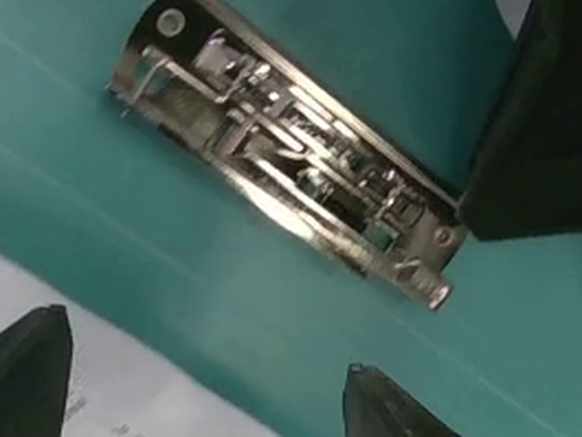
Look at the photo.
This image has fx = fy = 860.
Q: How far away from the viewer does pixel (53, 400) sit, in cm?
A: 14.7 cm.
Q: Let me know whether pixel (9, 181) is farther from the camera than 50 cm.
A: No.
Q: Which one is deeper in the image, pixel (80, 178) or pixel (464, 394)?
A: Pixel (464, 394).
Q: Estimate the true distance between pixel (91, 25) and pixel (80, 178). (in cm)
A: 3.5 cm.
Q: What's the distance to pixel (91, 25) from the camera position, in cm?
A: 19.5 cm.
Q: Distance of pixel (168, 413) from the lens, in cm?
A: 21.7 cm.
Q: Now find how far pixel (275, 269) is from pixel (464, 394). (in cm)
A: 6.7 cm.
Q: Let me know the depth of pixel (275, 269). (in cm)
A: 21.8 cm.
